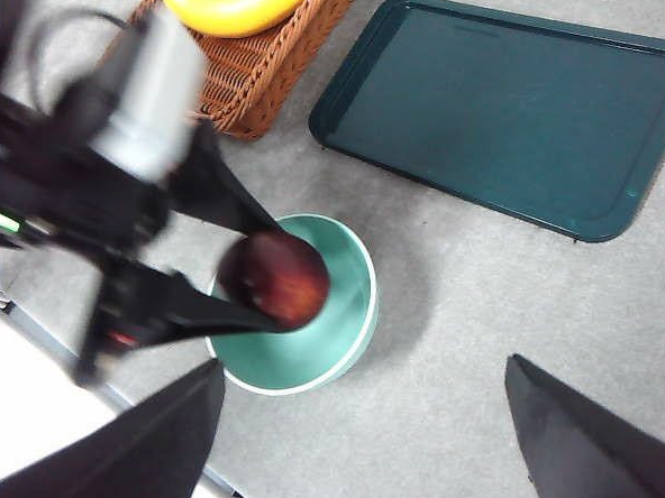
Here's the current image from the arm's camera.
Relative to the gripper's fingertips, the basket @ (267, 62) is positioned 8 centimeters left, 7 centimeters up and 33 centimeters forward.
Reaching the dark green tray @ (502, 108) means the fingers travel 10 centimeters right, 3 centimeters up and 30 centimeters forward.
From where the picture was taken, the bowl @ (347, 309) is about 35 centimeters away.
The approach-axis offset between the TCP and the plum is 14 centimeters.
